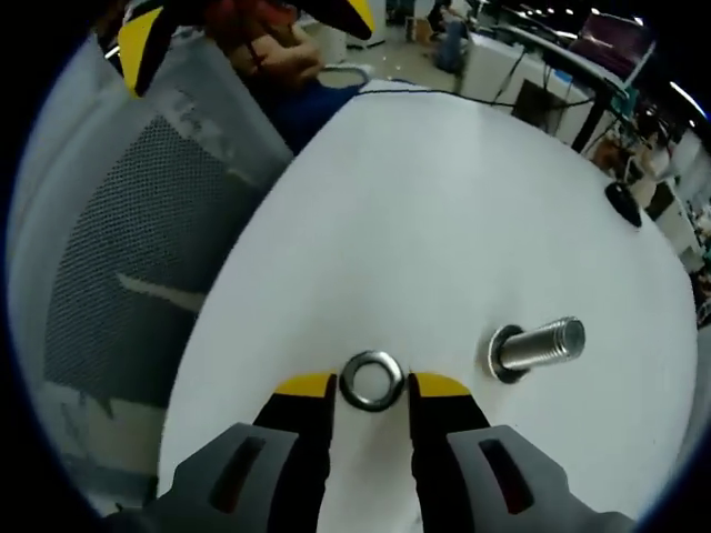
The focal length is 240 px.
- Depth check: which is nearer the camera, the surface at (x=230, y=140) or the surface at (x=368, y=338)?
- That's the surface at (x=368, y=338).
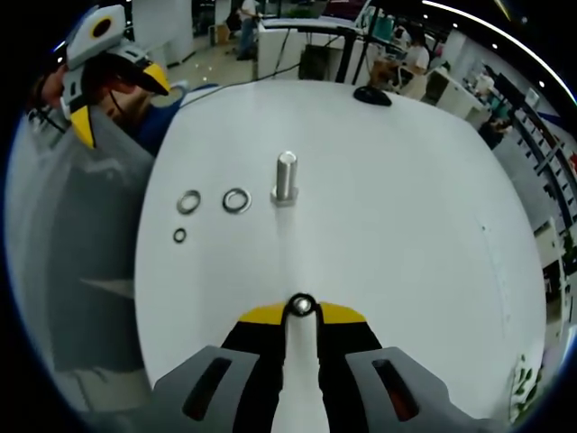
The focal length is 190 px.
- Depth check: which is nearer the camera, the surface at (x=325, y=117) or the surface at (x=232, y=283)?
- That's the surface at (x=232, y=283).
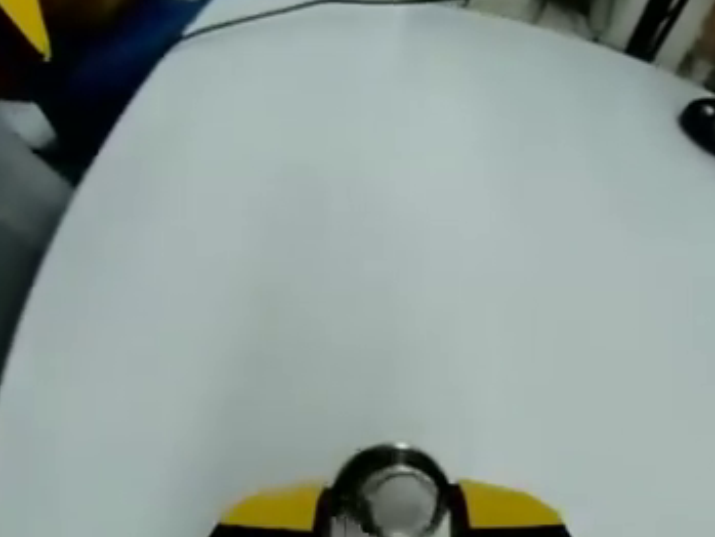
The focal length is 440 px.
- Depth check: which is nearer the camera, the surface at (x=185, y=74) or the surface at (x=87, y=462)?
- That's the surface at (x=87, y=462).
